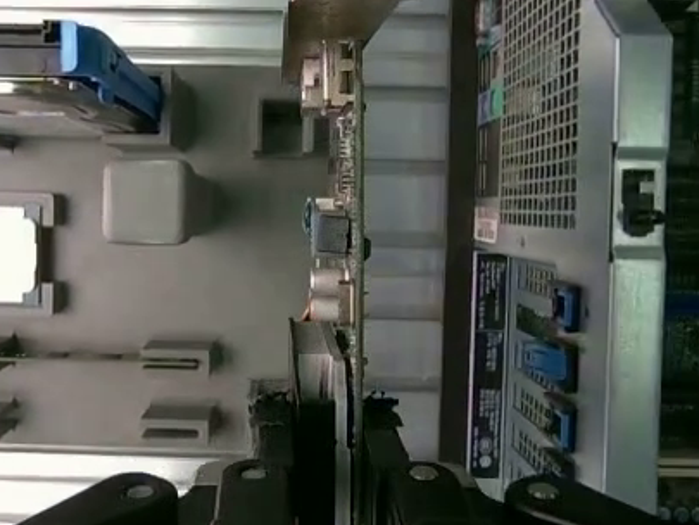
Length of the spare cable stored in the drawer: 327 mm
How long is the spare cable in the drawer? 327 mm
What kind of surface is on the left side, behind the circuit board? It is a flat grey panel with raised blocks and slotted holders on it.
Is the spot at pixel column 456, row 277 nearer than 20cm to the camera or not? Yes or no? No.
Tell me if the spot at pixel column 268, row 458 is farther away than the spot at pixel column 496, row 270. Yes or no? No.
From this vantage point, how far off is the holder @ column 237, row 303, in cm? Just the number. 37
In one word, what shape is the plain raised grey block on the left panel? Square
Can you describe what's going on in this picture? A black gripper at the bottom is holding a circuit board, seen edge-on, in the middle of the view. To the left is a grey panel with raised blocks and slotted holders, one with a blue part in it. To the right is a metal computer case with a mesh panel and blue parts.
